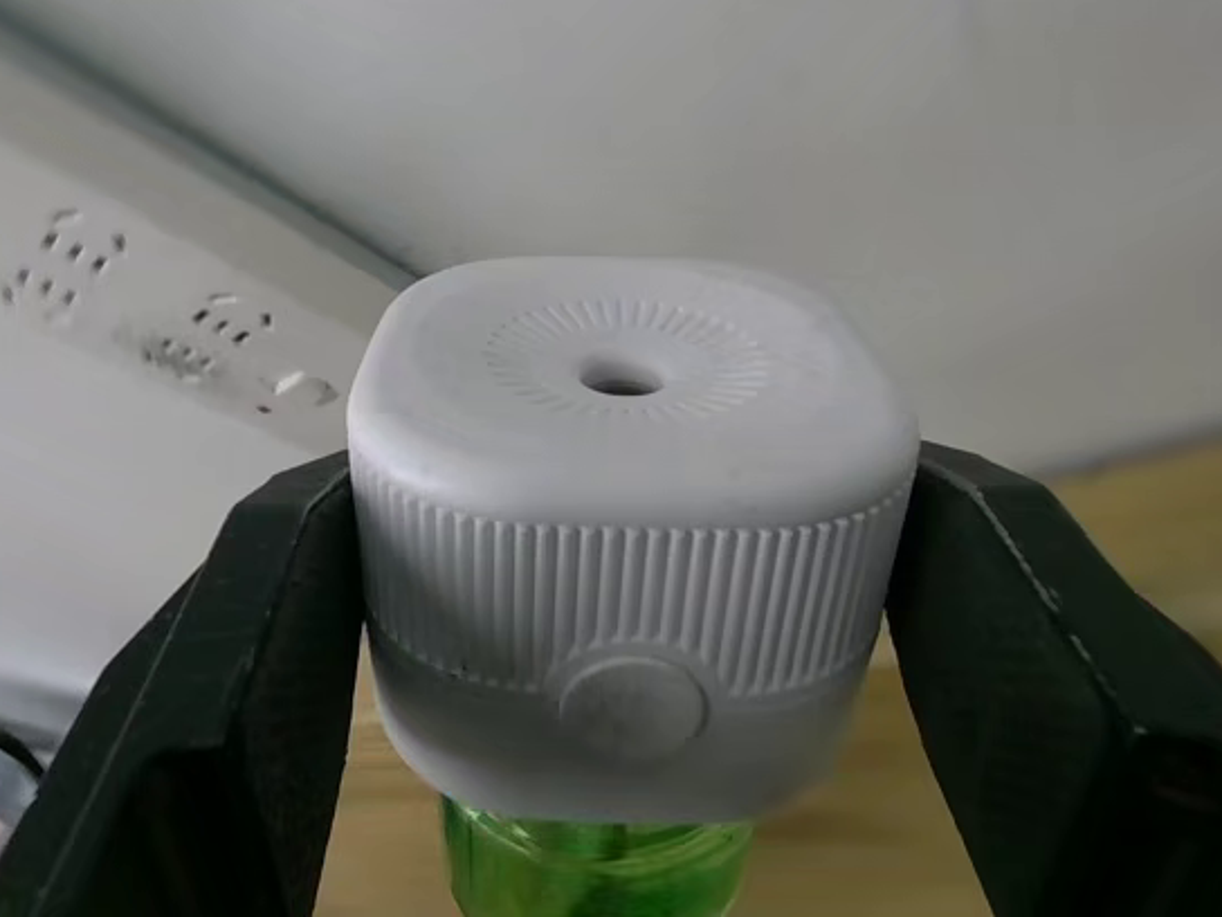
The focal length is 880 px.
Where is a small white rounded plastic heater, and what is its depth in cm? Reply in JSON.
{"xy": [632, 515], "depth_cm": 7.1}
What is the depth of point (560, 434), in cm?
7.8
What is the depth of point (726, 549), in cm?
7.2
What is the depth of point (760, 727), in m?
0.08
